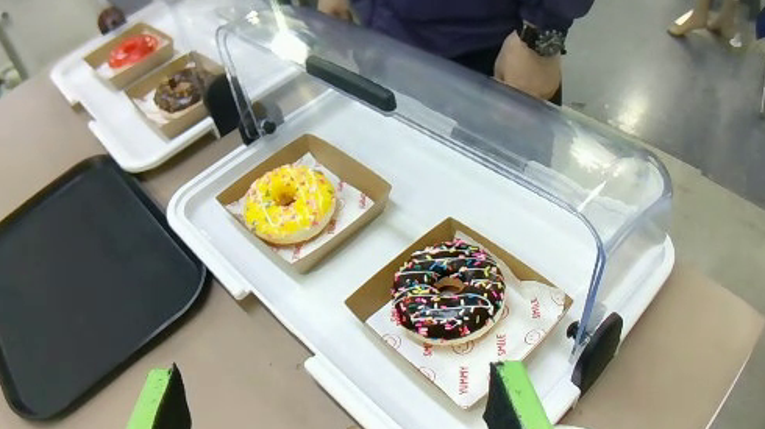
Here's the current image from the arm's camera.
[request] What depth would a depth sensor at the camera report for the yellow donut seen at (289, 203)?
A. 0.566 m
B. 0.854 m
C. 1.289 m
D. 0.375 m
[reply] A
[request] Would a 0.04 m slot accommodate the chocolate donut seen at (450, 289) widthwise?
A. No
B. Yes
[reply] A
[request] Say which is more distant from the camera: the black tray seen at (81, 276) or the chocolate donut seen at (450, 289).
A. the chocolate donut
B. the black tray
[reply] B
